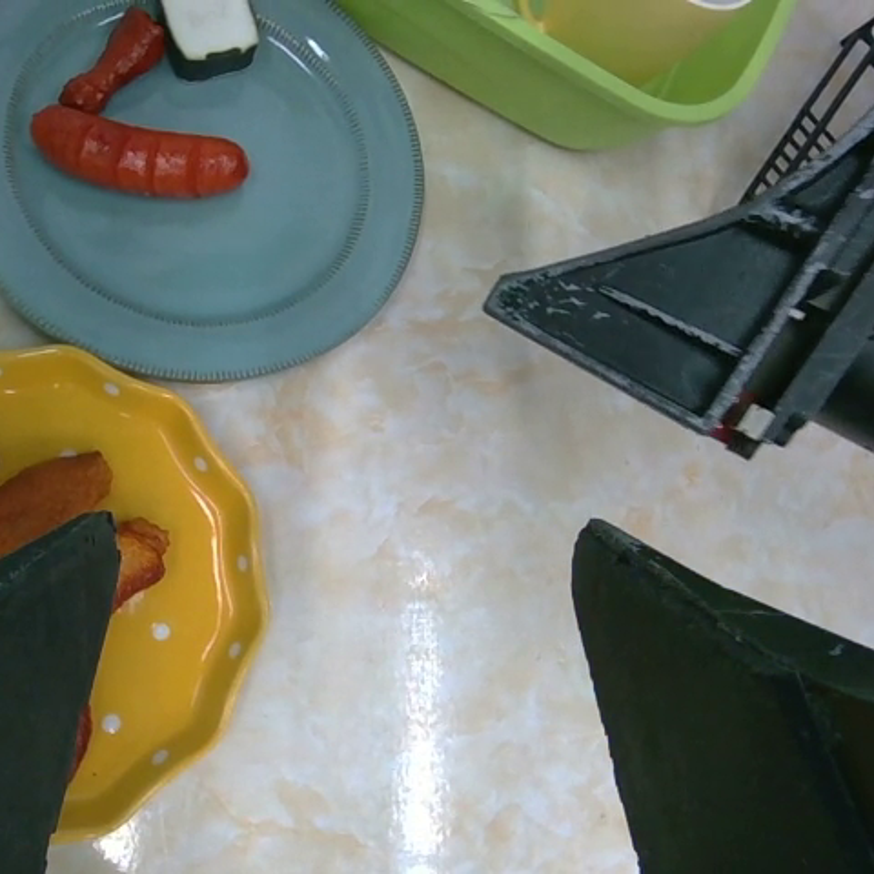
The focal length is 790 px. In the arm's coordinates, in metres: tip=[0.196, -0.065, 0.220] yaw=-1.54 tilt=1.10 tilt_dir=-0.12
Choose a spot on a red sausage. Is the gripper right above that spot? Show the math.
Red sausage: at (133, 159)
Where the gripper would land: (203, 575)
Error right in the picture ≈ -0.040 m
Error up in the picture ≈ 0.174 m
Picture right, in the arm's axes = (cos(yaw), sin(yaw)) = (cos(-1.54), sin(-1.54)) = (0.031, -1.000)
Picture up, in the arm's axes = (-sin(yaw), cos(yaw)) = (1.000, 0.031)
Move = error right × picture right + error up × picture up = -0.040 × (0.031, -1.000) + 0.174 × (1.000, 0.031) = (0.173, 0.045) m
Target = tip + move = (0.196, -0.065) + (0.173, 0.045) = (0.369, -0.020) m
Length of the move = √(0.173² + 0.045²) = 0.179 m
Lined up (within 0.02 m)? 0.179 ≥ 0.02, so no
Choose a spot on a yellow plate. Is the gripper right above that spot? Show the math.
Yellow plate: at (42, 401)
Where the gripper would land: (203, 575)
Error right in the picture ≈ -0.071 m
Error up in the picture ≈ 0.071 m
Picture right, in the arm's axes = (cos(yaw), sin(yaw)) = (cos(-1.54), sin(-1.54)) = (0.031, -1.000)
Picture up, in the arm's axes = (-sin(yaw), cos(yaw)) = (1.000, 0.031)
Move = error right × picture right + error up × picture up = -0.071 × (0.031, -1.000) + 0.071 × (1.000, 0.031) = (0.069, 0.073) m
Target = tip + move = (0.196, -0.065) + (0.069, 0.073) = (0.265, 0.008) m
Length of the move = √(0.069² + 0.073²) = 0.100 m
Lined up (within 0.02 m)? 0.100 ≥ 0.02, so no
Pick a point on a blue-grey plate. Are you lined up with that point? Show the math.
Blue-grey plate: at (208, 290)
Where the gripper would land: (203, 575)
Error right in the picture ≈ -0.003 m
Error up in the picture ≈ 0.128 m
Picture right, in the arm's axes = (cos(yaw), sin(yaw)) = (cos(-1.54), sin(-1.54)) = (0.031, -1.000)
Picture up, in the arm's axes = (-sin(yaw), cos(yaw)) = (1.000, 0.031)
Move = error right × picture right + error up × picture up = -0.003 × (0.031, -1.000) + 0.128 × (1.000, 0.031) = (0.128, 0.007) m
Target = tip + move = (0.196, -0.065) + (0.128, 0.007) = (0.324, -0.058) m
Length of the move = √(0.128² + 0.007²) = 0.128 m
Lined up (within 0.02 m)? 0.128 ≥ 0.02, so no
